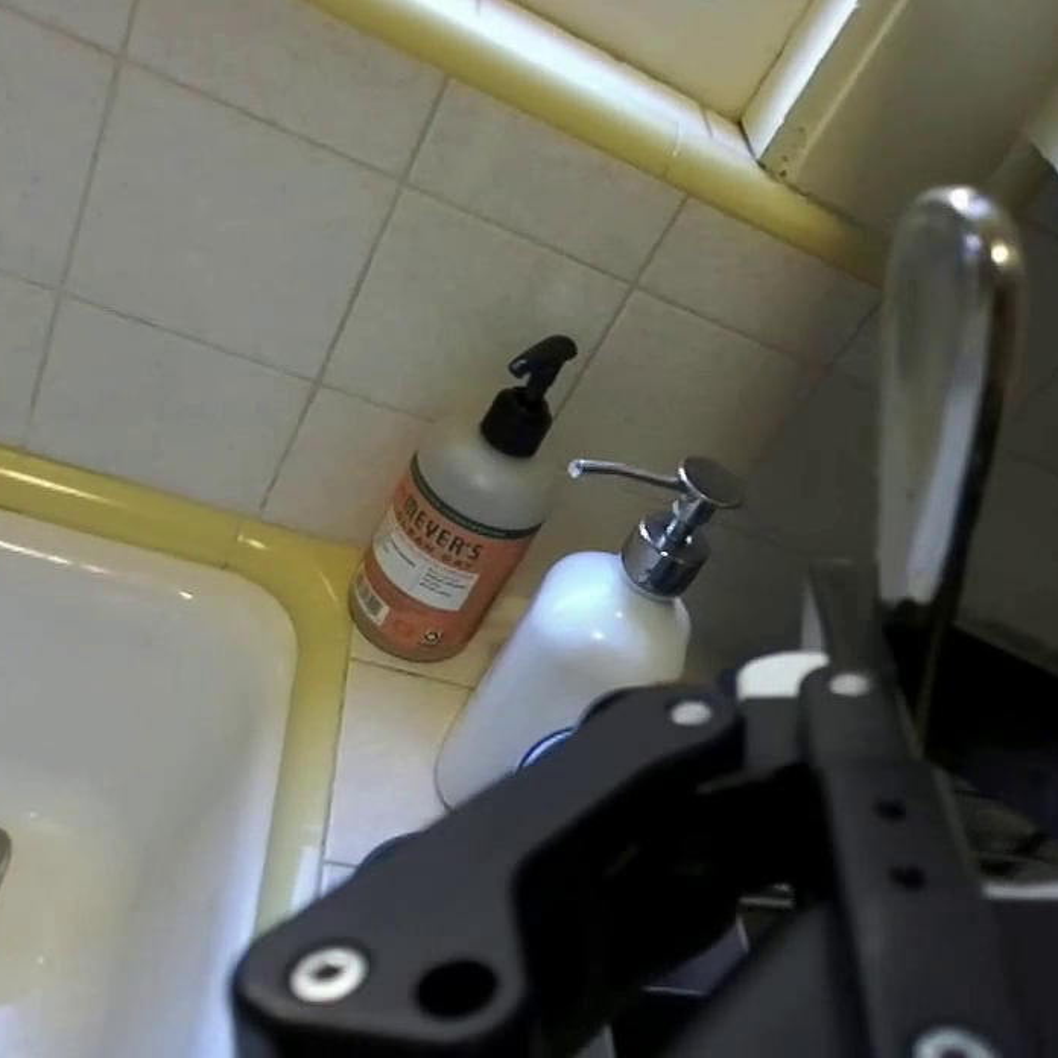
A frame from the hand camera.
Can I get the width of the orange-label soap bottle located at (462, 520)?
64 mm
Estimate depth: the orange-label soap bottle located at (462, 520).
498 mm
